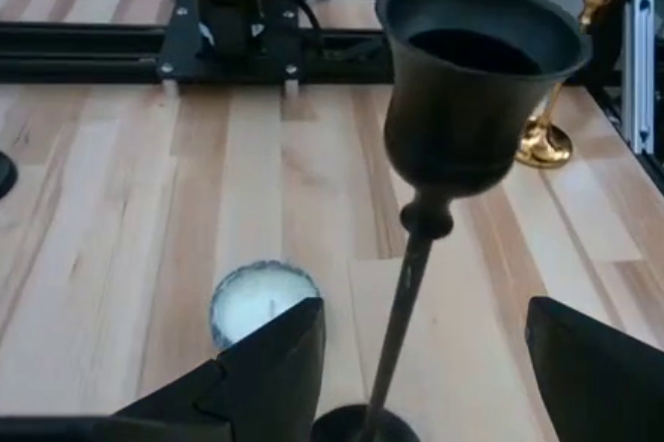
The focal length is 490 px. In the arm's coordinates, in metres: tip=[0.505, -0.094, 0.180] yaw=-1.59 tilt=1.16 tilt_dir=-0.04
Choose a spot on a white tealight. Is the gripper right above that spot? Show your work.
White tealight: pixel (263, 288)
Spot straight below the gripper: (429, 323)
Error right in the image ≈ -0.074 m
Error up in the image ≈ 0.114 m
Image right, in the arm's axes = (cos(yaw), sin(yaw)) = (cos(-1.59), sin(-1.59)) = (-0.019, -1.000)
Image up, in the arm's axes = (-sin(yaw), cos(yaw)) = (1.000, -0.019)
Move = error right × image right + error up × image up = -0.074 × (-0.019, -1.000) + 0.114 × (1.000, -0.019) = (0.115, 0.072) m
Goal = tip + move = (0.505, -0.094) + (0.115, 0.072) = (0.620, -0.022) m
Length of the move = √(0.115² + 0.072²) = 0.136 m
Lined up (within 0.02 m)? 0.136 ≥ 0.02, so no
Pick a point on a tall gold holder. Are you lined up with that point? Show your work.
Tall gold holder: pixel (544, 151)
Spot straight below the gripper: (429, 323)
Error right in the image ≈ 0.135 m
Error up in the image ≈ 0.299 m
Image right, in the arm's axes = (cos(yaw), sin(yaw)) = (cos(-1.59), sin(-1.59)) = (-0.019, -1.000)
Image up, in the arm's axes = (-sin(yaw), cos(yaw)) = (1.000, -0.019)
Move = error right × image right + error up × image up = 0.135 × (-0.019, -1.000) + 0.299 × (1.000, -0.019) = (0.296, -0.141) m
Goal = tip + move = (0.505, -0.094) + (0.296, -0.141) = (0.801, -0.235) m
Length of the move = √(0.296² + (-0.141)²) = 0.328 m
Lined up (within 0.02 m)? 0.328 ≥ 0.02, so no
